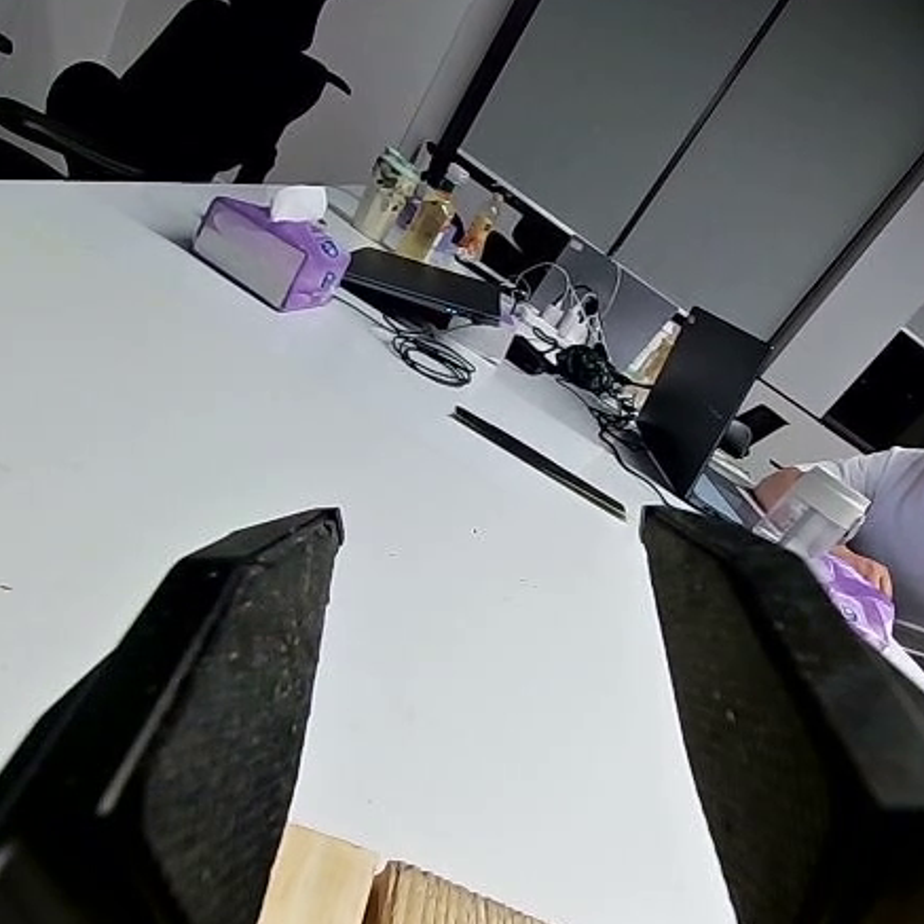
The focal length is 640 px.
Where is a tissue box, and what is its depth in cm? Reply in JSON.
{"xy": [290, 263], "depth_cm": 54.1}
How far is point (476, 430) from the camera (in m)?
0.613
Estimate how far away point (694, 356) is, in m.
0.993
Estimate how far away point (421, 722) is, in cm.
26.2
